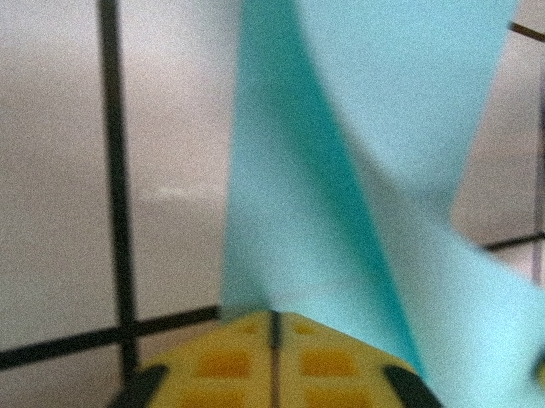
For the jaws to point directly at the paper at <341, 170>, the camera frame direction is up.
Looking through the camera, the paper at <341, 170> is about 10 centimeters away.
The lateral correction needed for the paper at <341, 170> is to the right.
